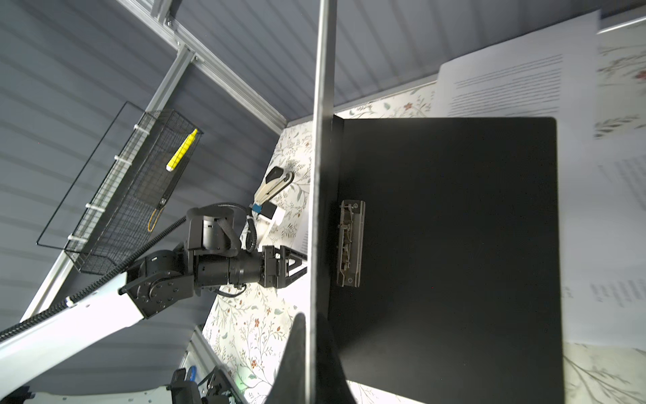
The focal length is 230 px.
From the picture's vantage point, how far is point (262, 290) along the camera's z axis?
584 millimetres

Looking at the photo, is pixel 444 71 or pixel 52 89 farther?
pixel 52 89

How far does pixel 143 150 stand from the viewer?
0.611 m

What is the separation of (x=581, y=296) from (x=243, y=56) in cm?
81.2

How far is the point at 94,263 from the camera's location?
0.548m

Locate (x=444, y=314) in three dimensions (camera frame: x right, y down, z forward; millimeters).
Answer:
(118, 98, 201)

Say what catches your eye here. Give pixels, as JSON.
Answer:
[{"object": "metal clip", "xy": [349, 243]}]

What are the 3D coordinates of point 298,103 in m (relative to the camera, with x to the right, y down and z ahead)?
(-0.048, -0.304, 0.786)

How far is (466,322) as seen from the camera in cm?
19.7

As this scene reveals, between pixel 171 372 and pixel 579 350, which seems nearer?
pixel 579 350

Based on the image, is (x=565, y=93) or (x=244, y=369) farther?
(x=244, y=369)

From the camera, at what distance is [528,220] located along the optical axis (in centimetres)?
20.3

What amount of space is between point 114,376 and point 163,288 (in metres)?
0.544

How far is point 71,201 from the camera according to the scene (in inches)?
20.78

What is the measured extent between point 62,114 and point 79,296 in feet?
1.471

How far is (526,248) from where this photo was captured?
0.654 ft

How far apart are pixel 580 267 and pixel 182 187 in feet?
2.726

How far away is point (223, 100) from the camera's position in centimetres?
76.9
